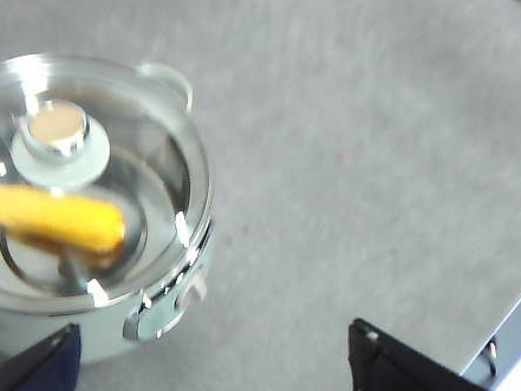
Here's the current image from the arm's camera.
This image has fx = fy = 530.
### Which of the two, the lid located at 53,186 or the corn located at 86,223, is closer to the fingers of the gripper? Tell me briefly.
Nearer: the lid

